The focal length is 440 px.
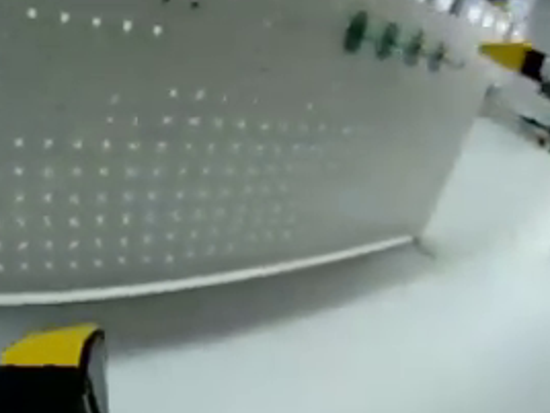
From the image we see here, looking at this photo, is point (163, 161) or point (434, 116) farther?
point (434, 116)

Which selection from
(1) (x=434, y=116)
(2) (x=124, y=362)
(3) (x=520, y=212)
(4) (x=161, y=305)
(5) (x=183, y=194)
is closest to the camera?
(2) (x=124, y=362)

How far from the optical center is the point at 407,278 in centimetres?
62.6

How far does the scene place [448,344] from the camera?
0.510 m

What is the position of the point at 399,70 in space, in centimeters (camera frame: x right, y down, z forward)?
(14.5, -15.8, 48.1)

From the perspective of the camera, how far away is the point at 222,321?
1.526 ft

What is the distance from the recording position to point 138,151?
369 millimetres

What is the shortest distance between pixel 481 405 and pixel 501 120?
2.058m

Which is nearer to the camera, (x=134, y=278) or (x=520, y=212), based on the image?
(x=134, y=278)

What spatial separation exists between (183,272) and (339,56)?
0.289 metres

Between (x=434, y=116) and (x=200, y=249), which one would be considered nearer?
(x=200, y=249)

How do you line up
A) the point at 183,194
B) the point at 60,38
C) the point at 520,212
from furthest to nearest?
the point at 520,212
the point at 183,194
the point at 60,38

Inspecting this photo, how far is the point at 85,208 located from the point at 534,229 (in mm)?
949

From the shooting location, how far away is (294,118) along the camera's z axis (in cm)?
44.0

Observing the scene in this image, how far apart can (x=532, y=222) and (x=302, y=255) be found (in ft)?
2.250

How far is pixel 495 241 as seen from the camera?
2.627 ft

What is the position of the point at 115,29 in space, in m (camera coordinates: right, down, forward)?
(-0.125, -0.127, 0.297)

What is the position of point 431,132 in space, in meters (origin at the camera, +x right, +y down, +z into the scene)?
(0.224, -0.103, 0.590)

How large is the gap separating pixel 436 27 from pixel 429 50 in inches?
1.18

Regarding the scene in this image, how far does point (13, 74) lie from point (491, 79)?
0.647m

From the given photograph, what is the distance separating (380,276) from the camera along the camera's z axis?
617 millimetres

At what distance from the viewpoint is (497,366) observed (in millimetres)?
484

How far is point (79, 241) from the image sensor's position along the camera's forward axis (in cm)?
38.7
